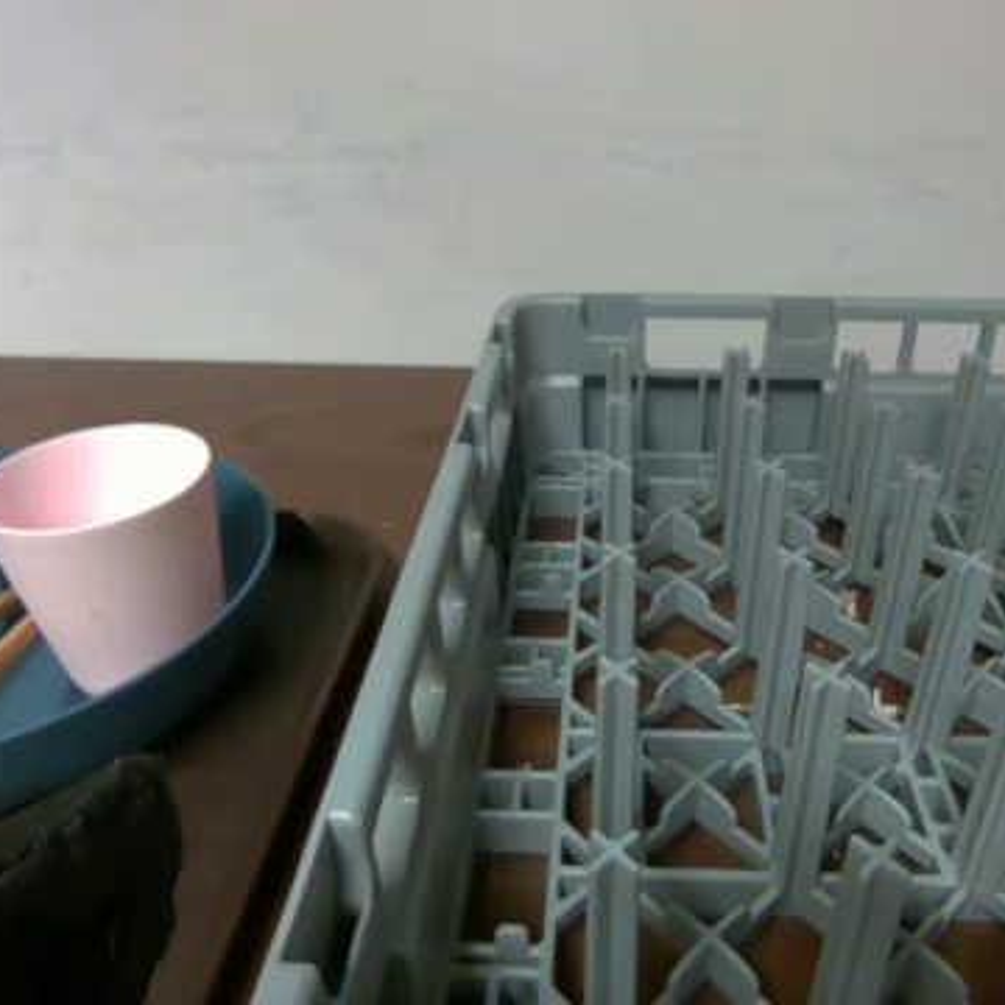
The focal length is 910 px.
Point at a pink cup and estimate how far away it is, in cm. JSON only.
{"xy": [124, 598], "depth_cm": 29.8}
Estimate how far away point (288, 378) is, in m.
0.599
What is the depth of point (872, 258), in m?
0.561
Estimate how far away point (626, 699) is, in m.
0.289
